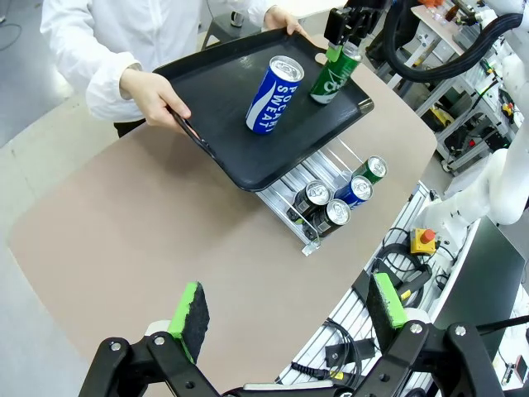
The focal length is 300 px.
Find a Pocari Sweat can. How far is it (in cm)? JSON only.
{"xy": [283, 76], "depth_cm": 42.1}
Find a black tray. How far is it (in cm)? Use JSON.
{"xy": [217, 80], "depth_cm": 55.0}
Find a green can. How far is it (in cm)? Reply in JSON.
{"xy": [333, 78], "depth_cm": 51.1}
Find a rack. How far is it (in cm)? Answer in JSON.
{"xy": [326, 165], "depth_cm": 72.8}
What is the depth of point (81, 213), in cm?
52.8
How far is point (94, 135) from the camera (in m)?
1.50
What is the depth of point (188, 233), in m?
0.58
